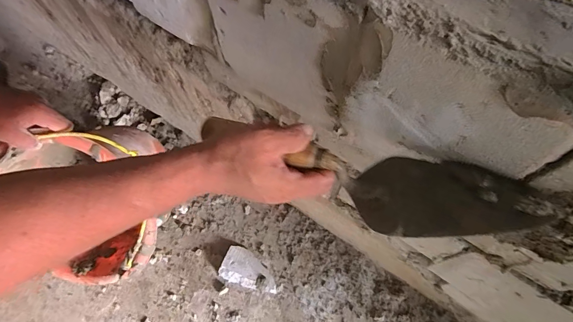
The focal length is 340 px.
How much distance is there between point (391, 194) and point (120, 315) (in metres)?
0.768

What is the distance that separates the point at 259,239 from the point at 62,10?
68.2 cm

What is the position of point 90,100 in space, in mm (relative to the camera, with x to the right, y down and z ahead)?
(-600, -185, 1057)

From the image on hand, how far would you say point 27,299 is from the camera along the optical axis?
83.4 centimetres

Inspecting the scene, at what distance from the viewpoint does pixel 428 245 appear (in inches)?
21.69

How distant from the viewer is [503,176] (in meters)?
0.302

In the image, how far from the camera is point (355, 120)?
0.381 meters

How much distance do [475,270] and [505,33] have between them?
380mm

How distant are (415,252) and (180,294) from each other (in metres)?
0.557

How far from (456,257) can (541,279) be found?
0.111m

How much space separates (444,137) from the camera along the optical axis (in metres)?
0.314

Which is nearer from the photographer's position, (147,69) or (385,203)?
(385,203)

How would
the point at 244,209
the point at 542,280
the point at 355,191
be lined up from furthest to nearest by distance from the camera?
the point at 244,209
the point at 542,280
the point at 355,191

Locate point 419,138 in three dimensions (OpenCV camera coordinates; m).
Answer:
(0.130, -0.022, 0.337)

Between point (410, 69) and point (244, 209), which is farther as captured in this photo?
point (244, 209)

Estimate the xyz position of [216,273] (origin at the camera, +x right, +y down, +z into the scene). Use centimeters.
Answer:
(-17.4, 27.9, 85.4)

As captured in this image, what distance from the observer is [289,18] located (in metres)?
0.316

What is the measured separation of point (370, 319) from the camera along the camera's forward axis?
80.1cm

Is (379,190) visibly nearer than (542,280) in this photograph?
Yes

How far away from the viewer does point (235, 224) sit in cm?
90.3

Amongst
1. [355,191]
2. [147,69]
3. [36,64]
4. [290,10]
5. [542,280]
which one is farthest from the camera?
[36,64]

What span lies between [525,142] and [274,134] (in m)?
0.194

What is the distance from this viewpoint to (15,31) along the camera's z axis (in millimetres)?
1180
